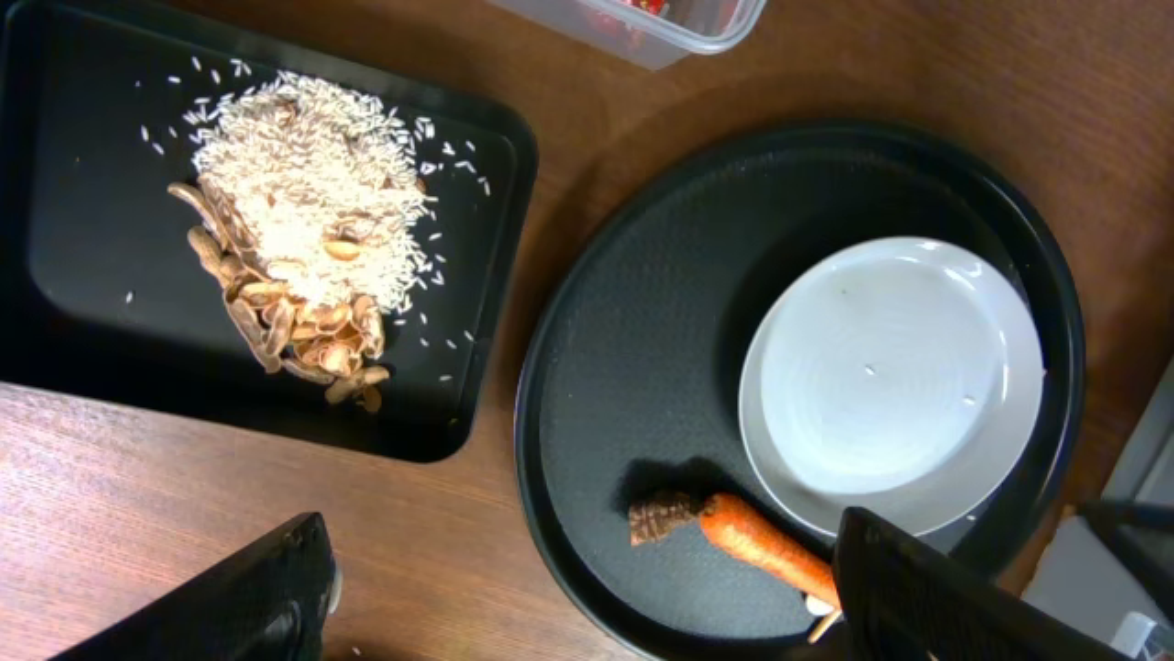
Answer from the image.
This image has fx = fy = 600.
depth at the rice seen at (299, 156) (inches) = 11.8
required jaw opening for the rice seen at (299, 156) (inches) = 3.4
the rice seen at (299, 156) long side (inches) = 5.0
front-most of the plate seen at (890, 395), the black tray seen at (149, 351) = black tray
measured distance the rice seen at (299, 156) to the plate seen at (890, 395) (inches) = 14.6
